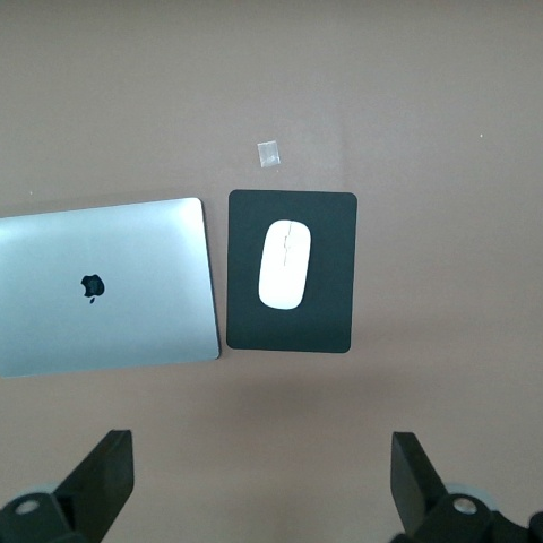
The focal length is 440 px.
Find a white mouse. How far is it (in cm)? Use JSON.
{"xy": [285, 253], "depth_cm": 54.1}
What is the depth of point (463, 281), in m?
0.556
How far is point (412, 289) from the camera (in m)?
0.560
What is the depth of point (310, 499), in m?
0.593
